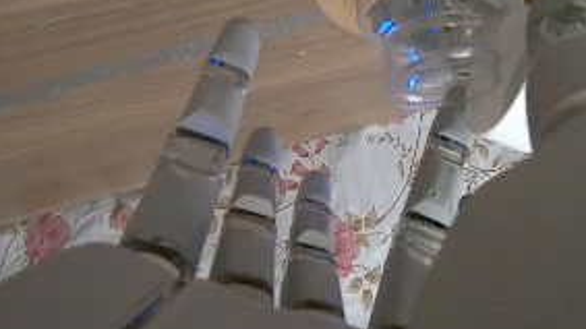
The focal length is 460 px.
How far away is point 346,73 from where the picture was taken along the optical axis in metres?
0.500

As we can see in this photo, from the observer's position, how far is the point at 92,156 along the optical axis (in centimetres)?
53.7

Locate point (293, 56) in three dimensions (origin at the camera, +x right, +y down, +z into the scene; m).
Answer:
(0.004, -0.092, 0.449)

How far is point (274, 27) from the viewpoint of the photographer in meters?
0.403

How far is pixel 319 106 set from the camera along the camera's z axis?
560mm

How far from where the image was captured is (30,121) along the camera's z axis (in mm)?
450

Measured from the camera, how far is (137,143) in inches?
21.09

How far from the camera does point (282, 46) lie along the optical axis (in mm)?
430

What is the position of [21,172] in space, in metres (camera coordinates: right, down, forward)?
(-0.276, 0.011, 0.535)

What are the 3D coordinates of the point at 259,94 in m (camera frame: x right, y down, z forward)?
(-0.030, -0.066, 0.499)

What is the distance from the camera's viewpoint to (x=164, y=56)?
0.409 m

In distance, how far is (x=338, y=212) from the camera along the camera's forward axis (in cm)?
62.4

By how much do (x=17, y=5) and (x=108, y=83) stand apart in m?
0.101
